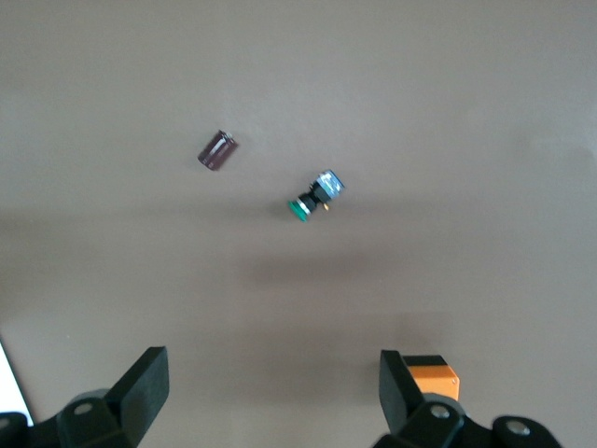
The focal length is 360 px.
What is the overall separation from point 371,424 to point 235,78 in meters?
0.587

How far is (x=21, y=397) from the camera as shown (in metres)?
0.583

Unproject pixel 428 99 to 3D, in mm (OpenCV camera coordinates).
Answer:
(181, -178, 508)

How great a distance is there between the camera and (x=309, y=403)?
0.595 meters

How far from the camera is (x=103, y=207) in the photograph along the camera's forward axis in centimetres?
53.1

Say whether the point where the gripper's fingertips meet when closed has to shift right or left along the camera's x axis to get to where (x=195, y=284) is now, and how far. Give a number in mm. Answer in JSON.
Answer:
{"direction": "left", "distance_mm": 151}

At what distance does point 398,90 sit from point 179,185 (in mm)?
342

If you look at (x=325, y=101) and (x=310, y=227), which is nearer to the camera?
(x=325, y=101)

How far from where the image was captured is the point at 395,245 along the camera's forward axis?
1.795ft

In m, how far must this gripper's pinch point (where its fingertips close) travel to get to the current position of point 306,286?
0.395

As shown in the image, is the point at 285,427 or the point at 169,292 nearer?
the point at 169,292

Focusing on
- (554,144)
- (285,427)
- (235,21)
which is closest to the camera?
(235,21)

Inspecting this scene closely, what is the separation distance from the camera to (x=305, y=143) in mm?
518

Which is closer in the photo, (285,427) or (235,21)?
(235,21)

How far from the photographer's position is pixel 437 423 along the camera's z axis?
0.099 metres

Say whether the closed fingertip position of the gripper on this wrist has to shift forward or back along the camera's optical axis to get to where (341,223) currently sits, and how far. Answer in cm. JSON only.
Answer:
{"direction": "forward", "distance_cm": 37.6}

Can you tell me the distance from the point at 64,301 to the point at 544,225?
0.747 m

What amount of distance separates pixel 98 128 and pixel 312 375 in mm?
496

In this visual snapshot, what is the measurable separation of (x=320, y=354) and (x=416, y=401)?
0.488 meters

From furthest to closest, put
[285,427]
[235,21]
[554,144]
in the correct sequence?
[285,427] > [554,144] > [235,21]

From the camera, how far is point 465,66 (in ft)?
1.644

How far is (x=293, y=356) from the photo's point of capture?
57.8cm

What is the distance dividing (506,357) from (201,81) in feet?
2.093

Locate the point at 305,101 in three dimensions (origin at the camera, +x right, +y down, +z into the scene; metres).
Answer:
(0.006, -0.175, 0.507)

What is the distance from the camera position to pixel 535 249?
1.809 ft

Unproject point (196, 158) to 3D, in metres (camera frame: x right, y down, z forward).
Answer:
(-0.151, -0.097, 0.520)

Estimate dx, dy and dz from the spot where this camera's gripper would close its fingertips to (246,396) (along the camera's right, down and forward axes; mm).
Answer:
(-78, 221, 426)
